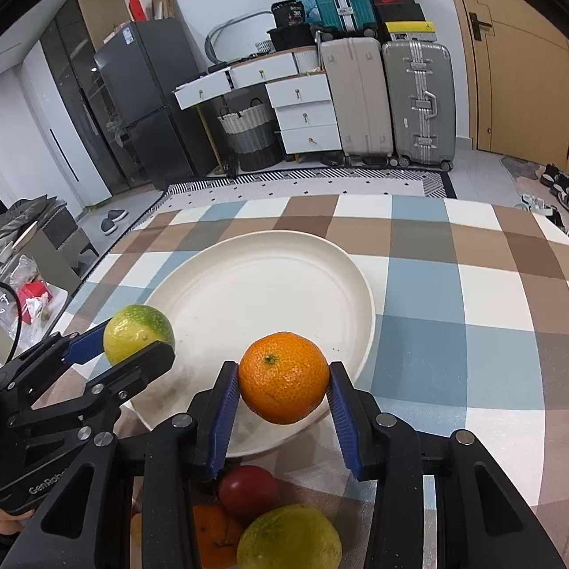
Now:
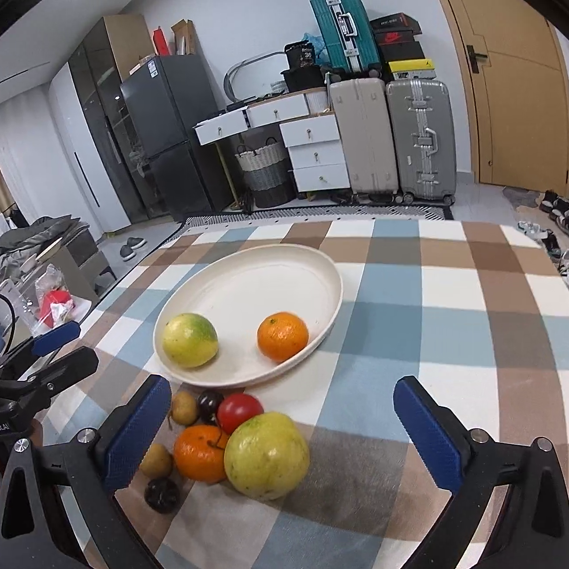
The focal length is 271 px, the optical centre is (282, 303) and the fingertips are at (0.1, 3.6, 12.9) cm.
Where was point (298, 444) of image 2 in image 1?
[332, 551]
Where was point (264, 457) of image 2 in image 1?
out of view
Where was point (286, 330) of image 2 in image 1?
[293, 374]
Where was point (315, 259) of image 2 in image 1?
[329, 254]
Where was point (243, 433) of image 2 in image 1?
[260, 546]
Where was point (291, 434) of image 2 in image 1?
[323, 544]
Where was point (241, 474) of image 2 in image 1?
out of view
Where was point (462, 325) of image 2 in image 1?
[510, 352]
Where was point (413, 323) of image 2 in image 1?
[456, 348]
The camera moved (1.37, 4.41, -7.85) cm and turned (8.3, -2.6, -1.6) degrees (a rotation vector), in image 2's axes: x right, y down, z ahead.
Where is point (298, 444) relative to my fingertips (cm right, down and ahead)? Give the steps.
Same point in image 1: (332, 551)
Lens distortion: too large to triangulate
Estimated depth ≈ 14.5 cm
Right of the camera ≈ 0.9 cm
Down from the camera ≈ 8.3 cm
From the fingertips = (right, down, depth) - fingertips = (0.9, 8.3, 14.5) - (0.1, 3.6, 12.9) = (0.8, 4.7, 1.6) cm
Would the fingertips close on that exact spot? no
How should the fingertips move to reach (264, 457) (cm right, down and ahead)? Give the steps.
Same point in image 1: out of view, so can't triangulate
Estimated depth ≈ 13.3 cm
Right of the camera ≈ -1.0 cm
Down from the camera ≈ 8.6 cm
From the fingertips = (right, down, depth) - fingertips = (-1.0, 8.6, 13.3) - (0.1, 3.6, 12.9) = (-1.1, 5.0, 0.4) cm
Would the fingertips close on that exact spot? no
